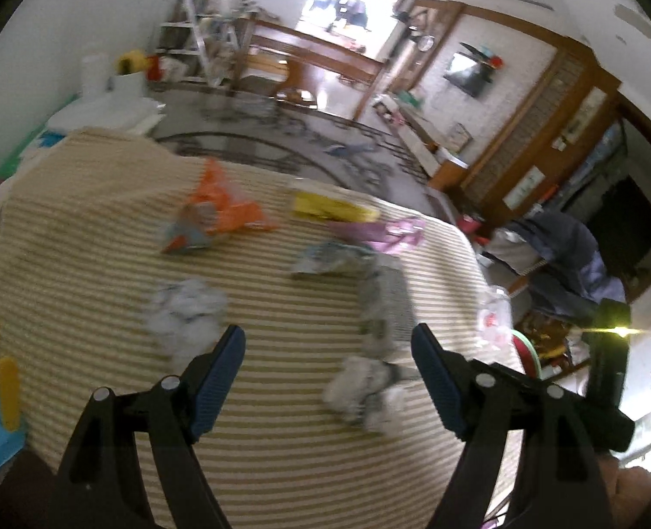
Q1. Locate the yellow wrapper with one point.
A1. x=331, y=207

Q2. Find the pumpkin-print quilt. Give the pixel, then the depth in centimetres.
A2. No pumpkin-print quilt in view, so I can't say.

Q3. For the spot at pixel x=380, y=172 and the orange plastic bag, which is farther from the camera? Tell me briefly.
A3. That's the spot at pixel x=380, y=172.

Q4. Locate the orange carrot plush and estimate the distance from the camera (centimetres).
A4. This photo doesn't show any orange carrot plush.

Q5. Do you have the striped beige tablecloth in sight? Answer yes or no.
A5. Yes.

